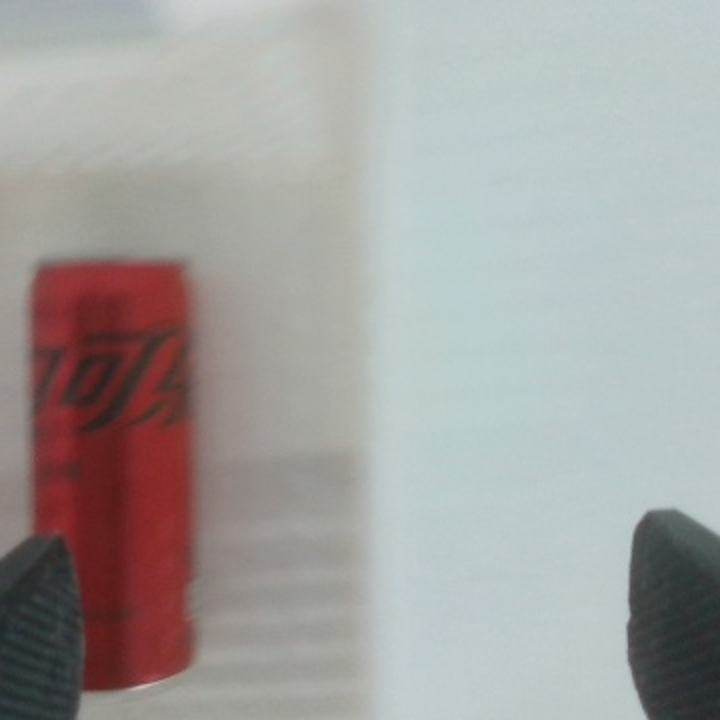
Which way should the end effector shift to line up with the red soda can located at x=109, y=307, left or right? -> left
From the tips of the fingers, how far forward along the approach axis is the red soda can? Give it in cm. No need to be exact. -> 16 centimetres
